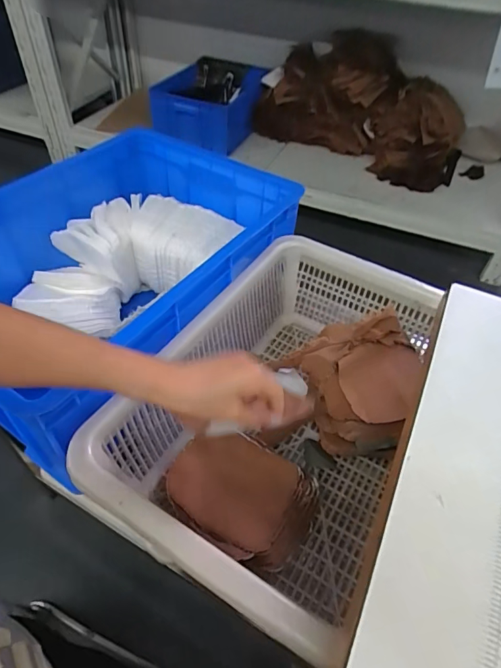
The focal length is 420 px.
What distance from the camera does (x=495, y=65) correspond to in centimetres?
126.8

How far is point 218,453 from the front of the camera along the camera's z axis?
1.694 feet

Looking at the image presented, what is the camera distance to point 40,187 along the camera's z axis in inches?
25.62

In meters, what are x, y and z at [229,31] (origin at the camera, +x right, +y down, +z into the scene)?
(-0.105, -1.501, 2.102)

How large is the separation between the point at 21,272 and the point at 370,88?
1.690m

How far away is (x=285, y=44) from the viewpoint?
2057 millimetres

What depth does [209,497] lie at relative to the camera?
49.8 centimetres

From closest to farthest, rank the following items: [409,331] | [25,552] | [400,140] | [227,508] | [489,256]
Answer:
[227,508] → [409,331] → [25,552] → [489,256] → [400,140]

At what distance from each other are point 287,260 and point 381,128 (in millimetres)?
1530

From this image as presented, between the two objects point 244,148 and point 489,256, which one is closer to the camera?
point 489,256

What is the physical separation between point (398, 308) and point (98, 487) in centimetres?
46.4

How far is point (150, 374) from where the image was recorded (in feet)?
1.101

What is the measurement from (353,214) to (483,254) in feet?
1.681

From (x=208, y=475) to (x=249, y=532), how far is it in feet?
0.266

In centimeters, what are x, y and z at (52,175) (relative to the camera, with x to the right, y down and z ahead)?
(-31.0, -24.7, 66.3)

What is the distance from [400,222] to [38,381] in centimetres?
157.5

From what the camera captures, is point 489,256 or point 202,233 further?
point 489,256

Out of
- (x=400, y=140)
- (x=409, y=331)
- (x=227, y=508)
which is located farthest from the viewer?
(x=400, y=140)

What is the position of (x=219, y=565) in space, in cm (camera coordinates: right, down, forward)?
(-2.6, 18.9, 34.7)

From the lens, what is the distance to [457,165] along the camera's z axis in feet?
6.526

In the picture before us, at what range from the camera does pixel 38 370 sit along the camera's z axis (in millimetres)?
330

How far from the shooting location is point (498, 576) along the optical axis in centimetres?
25.7

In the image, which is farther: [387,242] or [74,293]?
[387,242]
